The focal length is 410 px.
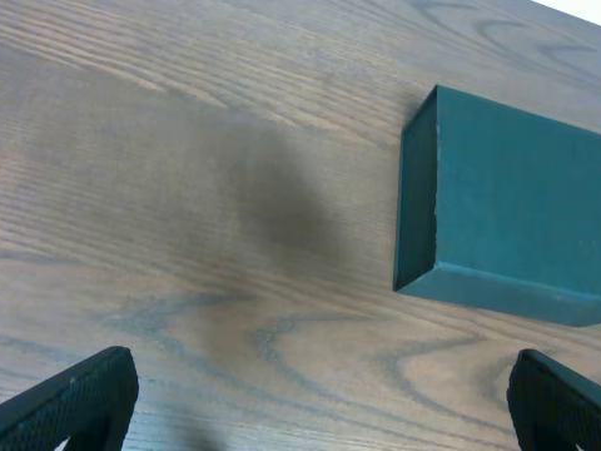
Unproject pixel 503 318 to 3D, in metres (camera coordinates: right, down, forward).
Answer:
(0.199, 0.091, 0.387)

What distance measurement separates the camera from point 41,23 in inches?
15.98

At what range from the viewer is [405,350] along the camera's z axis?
1.166ft

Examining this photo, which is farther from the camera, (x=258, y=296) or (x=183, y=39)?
(x=183, y=39)

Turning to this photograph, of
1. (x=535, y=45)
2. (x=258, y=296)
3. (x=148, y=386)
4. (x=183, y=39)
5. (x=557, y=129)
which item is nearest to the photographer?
(x=148, y=386)

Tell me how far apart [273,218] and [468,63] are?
34.7cm

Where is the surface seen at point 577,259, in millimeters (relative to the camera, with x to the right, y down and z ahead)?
(232, 29, 327)

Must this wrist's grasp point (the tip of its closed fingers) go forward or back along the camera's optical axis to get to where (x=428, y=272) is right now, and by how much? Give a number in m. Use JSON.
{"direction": "forward", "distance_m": 0.218}

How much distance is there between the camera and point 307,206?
0.39 m

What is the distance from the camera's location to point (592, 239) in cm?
33.9

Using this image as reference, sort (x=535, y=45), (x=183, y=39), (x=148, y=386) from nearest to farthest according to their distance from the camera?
1. (x=148, y=386)
2. (x=183, y=39)
3. (x=535, y=45)

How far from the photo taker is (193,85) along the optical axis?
414 mm

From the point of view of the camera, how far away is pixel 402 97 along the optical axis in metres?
0.47

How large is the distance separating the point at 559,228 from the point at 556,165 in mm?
66

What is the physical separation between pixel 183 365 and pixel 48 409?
0.26 metres

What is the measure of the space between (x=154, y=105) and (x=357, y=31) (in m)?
0.26

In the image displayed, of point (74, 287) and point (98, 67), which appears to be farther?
point (98, 67)

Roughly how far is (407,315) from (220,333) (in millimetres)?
166

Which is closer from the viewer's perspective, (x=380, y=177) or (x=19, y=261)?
(x=19, y=261)

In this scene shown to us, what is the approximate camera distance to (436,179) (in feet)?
1.09

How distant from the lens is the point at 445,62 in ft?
1.67

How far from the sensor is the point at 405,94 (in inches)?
18.55

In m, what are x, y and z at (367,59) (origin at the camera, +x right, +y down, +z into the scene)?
(0.080, -0.197, 0.480)

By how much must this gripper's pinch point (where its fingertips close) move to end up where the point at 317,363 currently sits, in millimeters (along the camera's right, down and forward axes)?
(11, 81, 241)

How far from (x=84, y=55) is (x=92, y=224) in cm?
17.9

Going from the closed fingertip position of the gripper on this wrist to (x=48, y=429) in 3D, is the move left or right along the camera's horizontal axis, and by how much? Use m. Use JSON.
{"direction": "left", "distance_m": 0.046}

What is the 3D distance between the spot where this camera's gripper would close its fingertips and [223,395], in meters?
0.25
